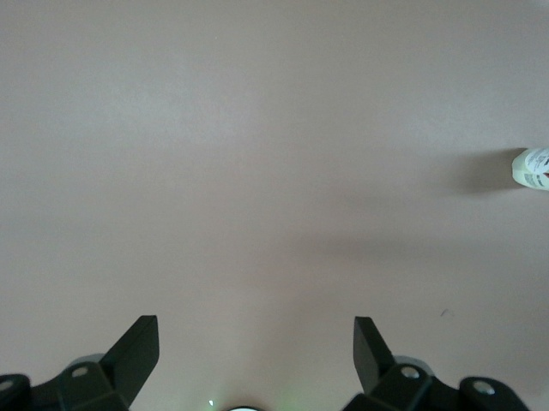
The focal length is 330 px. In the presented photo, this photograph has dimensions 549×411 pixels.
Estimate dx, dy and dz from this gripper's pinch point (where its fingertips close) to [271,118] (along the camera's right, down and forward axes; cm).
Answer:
(0.0, -22.5, 43.3)

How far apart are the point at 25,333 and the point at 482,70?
1.02 m

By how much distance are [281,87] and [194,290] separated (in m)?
0.42

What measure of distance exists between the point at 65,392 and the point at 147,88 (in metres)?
0.59

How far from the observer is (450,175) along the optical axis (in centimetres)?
61.5

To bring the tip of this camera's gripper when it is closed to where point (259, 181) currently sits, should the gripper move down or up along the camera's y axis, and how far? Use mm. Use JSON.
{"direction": "up", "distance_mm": 114}

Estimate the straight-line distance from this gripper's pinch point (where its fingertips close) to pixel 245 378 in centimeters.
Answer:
61.0

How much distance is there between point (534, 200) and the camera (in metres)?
0.62

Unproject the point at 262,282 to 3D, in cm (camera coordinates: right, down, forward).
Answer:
(-3.0, 14.4, 65.5)

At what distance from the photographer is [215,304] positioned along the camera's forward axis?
2.179 ft

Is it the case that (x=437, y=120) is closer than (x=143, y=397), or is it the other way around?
(x=437, y=120)

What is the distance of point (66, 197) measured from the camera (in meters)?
0.63

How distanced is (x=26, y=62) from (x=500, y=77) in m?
0.84

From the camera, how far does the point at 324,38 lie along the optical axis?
0.57m

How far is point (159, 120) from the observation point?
0.60 m

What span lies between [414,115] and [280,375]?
58.0 cm

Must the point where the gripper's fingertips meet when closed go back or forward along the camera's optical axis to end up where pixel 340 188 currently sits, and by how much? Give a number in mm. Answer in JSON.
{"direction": "forward", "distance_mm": 456}

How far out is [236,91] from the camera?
23.20 inches

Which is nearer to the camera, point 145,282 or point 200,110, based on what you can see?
point 200,110

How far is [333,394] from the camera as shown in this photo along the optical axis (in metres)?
0.70

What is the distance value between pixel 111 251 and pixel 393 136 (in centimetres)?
57.6

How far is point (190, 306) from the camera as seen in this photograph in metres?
0.67

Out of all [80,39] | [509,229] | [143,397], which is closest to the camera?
[80,39]

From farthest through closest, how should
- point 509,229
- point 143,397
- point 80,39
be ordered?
point 143,397 > point 509,229 > point 80,39

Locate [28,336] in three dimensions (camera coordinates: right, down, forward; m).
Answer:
(-0.511, 0.261, 0.678)

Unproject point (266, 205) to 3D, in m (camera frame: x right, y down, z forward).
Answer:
(-0.020, -0.006, 0.627)
